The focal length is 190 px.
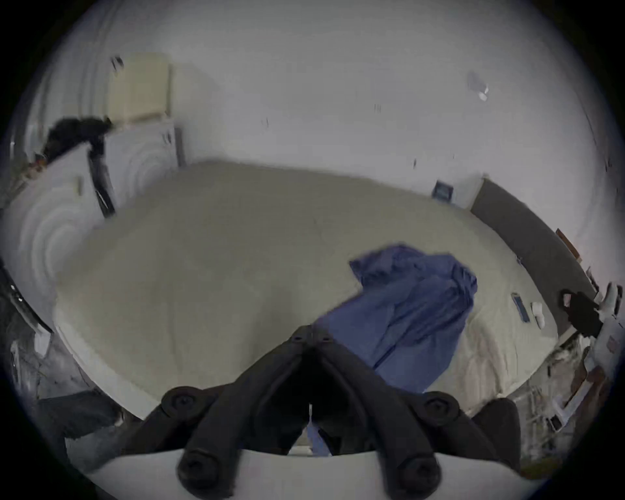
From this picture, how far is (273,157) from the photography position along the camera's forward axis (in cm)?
104.0

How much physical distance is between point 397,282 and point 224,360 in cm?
35.6

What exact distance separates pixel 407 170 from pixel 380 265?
3.148 ft

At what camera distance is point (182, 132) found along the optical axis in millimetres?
897

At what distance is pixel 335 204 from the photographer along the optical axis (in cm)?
67.1

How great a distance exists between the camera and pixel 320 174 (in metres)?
0.973

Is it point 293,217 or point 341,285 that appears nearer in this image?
point 341,285

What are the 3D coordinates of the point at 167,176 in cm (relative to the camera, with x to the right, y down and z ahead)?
(-76.3, -38.8, 72.0)

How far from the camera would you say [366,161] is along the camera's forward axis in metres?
1.033

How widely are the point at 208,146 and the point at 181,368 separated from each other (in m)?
1.280

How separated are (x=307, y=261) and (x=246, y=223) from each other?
8.52 inches

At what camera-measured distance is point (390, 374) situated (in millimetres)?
228

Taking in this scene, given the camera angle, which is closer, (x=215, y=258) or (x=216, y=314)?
(x=216, y=314)

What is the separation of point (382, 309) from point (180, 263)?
436 millimetres

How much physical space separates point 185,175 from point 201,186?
0.230m

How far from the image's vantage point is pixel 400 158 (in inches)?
39.25

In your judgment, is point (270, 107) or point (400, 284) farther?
point (270, 107)

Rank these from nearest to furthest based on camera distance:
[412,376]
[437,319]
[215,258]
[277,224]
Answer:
[412,376]
[437,319]
[215,258]
[277,224]

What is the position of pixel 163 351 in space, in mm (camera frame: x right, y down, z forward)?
(-242, 163, 205)

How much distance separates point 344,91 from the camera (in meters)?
0.771

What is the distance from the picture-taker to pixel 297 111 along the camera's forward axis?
86.1 cm

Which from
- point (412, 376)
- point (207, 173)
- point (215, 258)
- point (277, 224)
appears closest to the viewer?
point (412, 376)

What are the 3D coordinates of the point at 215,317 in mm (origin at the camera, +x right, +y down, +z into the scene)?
(-166, 114, 276)
